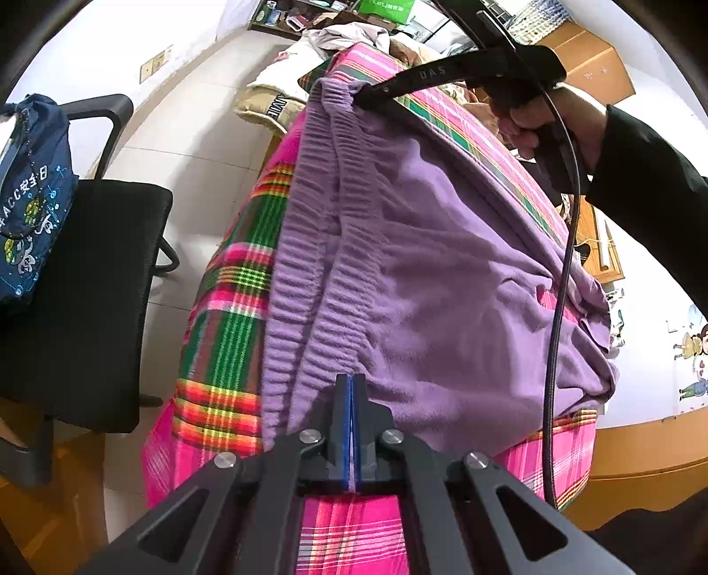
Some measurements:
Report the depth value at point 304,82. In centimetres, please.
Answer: 43.7 cm
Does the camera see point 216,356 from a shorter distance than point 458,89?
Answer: Yes
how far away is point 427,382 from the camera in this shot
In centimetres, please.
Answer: 14.9 cm
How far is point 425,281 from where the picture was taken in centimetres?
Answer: 16.4 cm
